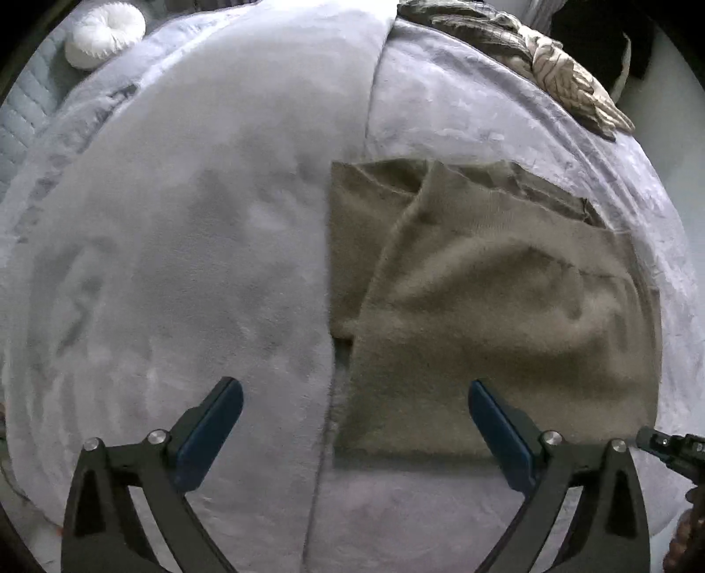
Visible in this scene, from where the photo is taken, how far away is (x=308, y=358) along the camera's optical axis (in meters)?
0.21

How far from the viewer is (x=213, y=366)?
0.625 ft

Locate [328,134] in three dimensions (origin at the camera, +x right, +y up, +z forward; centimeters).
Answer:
(-2.8, 18.8, 27.1)

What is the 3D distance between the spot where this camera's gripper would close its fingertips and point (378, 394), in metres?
0.07

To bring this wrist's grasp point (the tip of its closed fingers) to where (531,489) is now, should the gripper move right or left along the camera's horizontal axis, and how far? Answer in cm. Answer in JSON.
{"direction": "right", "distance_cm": 5.2}

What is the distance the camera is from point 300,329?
0.21 m

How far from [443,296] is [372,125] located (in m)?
0.23

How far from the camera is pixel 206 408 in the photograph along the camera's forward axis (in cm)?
8.4

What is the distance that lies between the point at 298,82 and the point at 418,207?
27.7 cm

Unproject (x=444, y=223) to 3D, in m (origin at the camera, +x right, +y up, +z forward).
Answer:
(0.084, 0.069, 0.233)

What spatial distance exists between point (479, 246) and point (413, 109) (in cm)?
23.7

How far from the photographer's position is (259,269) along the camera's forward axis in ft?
0.71

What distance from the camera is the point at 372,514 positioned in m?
0.17

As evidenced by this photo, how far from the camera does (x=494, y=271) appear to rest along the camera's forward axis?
21.5cm

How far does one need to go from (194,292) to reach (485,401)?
0.737ft

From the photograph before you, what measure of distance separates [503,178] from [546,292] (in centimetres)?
14.2

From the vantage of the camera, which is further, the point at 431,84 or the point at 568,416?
the point at 431,84

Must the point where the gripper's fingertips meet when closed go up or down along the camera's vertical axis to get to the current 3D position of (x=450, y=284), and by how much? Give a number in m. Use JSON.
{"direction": "up", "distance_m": 0.047}

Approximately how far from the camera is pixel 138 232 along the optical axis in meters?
0.22

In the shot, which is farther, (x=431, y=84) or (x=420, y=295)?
(x=431, y=84)

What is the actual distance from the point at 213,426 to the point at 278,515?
0.15 metres

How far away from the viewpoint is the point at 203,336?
19.7cm

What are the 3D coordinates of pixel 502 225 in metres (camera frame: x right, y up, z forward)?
(0.146, 0.071, 0.231)

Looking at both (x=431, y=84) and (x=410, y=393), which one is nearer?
(x=410, y=393)

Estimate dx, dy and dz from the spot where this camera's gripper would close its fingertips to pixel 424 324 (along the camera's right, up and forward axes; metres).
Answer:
(0.053, 0.016, 0.067)
